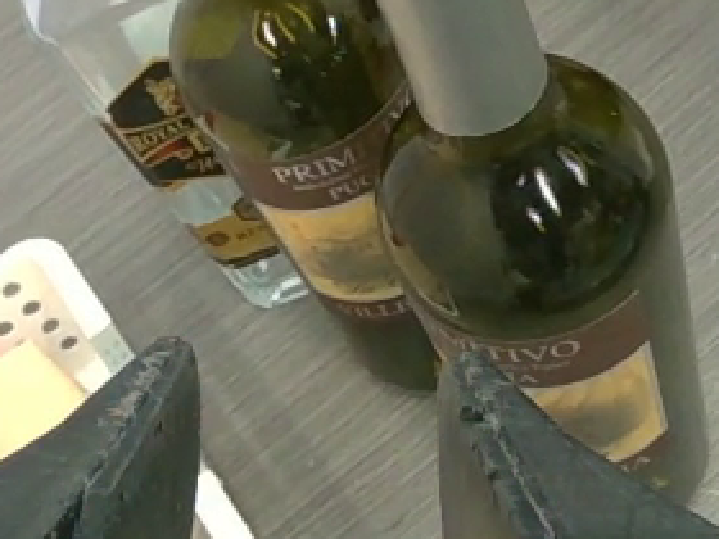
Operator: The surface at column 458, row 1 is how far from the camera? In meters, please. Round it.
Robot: 0.20 m
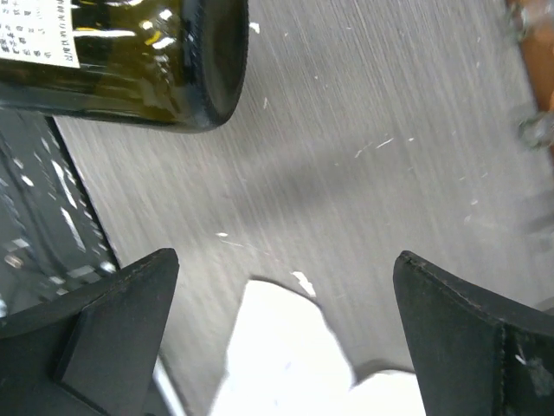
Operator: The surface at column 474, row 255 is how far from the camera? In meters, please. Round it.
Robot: 0.36 m
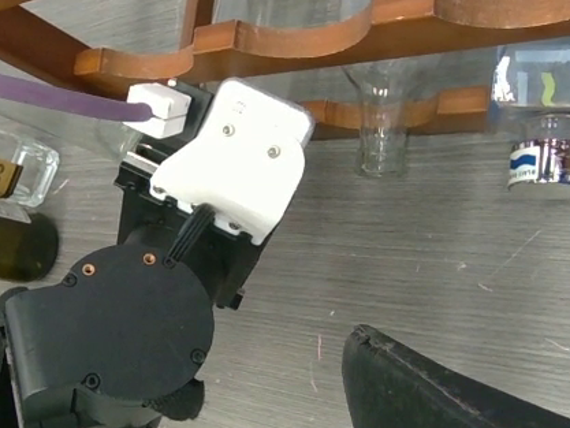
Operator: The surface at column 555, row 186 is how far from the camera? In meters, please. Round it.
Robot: 0.37 m
